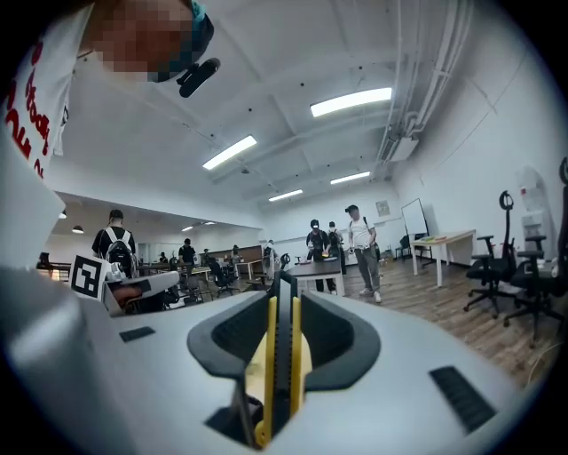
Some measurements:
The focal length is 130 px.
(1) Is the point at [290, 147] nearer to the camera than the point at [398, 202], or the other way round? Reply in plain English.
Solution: Looking at the point at [398, 202] and the point at [290, 147], the camera sits closer to the point at [290, 147].
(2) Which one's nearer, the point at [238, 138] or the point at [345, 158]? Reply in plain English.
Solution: Of the point at [238, 138] and the point at [345, 158], the camera is closer to the point at [238, 138].
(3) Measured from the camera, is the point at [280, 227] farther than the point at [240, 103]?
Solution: yes
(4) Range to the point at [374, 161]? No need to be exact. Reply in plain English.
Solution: From where the picture was taken, the point at [374, 161] is about 3.3 metres away.
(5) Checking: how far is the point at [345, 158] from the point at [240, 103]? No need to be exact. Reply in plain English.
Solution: The Euclidean distance from the point at [345, 158] to the point at [240, 103] measures 3.0 metres.
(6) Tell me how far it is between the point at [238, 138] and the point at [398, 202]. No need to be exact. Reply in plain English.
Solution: The actual distance between the point at [238, 138] and the point at [398, 202] is close to 5.3 metres.
